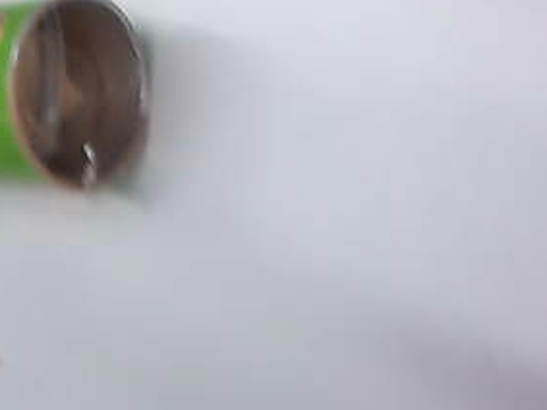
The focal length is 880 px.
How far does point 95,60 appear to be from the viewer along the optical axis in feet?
0.990

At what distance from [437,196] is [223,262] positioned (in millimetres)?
78

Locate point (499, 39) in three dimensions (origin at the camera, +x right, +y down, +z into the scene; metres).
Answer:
(0.068, -0.050, 0.272)

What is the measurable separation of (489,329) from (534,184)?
1.71 inches

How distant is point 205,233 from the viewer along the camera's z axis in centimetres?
31.3

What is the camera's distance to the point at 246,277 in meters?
0.303

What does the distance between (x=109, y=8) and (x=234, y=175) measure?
0.239 feet

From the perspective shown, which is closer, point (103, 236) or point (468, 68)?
point (468, 68)

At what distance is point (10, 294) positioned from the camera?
352mm

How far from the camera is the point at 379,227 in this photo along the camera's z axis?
28.4 cm

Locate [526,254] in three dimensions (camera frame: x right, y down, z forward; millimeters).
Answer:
(71, 13, 262)

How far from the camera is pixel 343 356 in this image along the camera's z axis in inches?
11.18

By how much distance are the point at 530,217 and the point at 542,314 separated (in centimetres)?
2.7

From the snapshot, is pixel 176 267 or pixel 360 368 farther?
pixel 176 267

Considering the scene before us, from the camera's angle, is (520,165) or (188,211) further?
(188,211)

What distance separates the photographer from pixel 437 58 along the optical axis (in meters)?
0.281

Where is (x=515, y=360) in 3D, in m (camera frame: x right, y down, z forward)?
(0.067, 0.043, 0.261)

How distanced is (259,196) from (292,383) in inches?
2.46

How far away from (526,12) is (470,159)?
0.047 meters

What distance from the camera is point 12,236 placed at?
35.7 cm

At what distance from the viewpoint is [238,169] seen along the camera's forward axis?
310 millimetres
